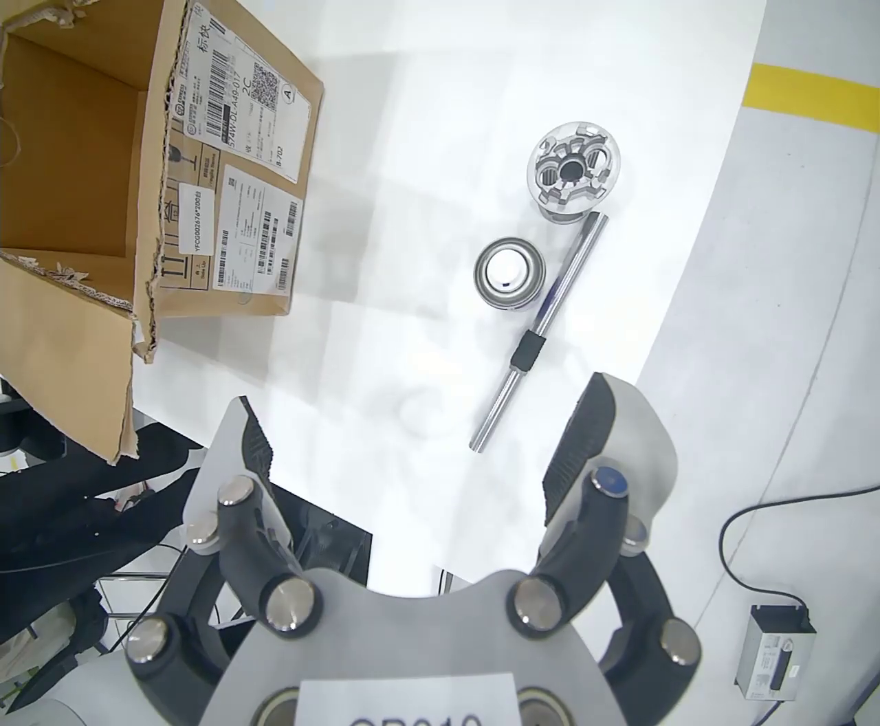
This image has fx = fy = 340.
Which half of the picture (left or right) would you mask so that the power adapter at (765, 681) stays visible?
left

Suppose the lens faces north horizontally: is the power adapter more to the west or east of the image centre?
east

